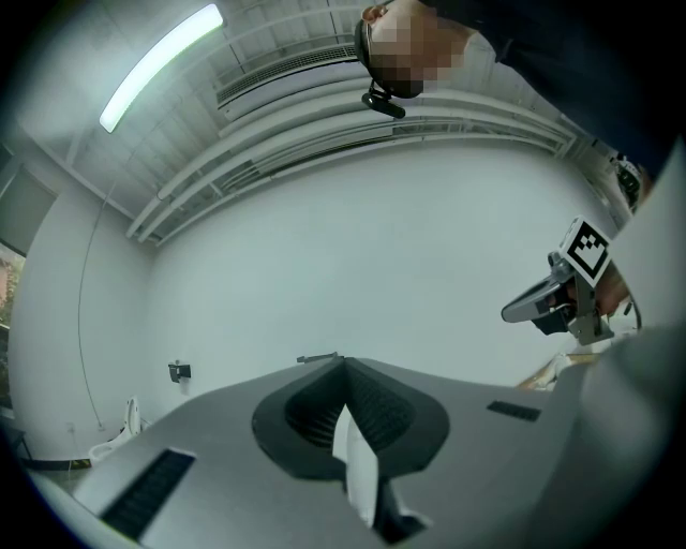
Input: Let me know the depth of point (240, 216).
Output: 1255 mm.
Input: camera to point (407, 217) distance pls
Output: 953 mm.
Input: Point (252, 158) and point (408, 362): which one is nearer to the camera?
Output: Point (408, 362).
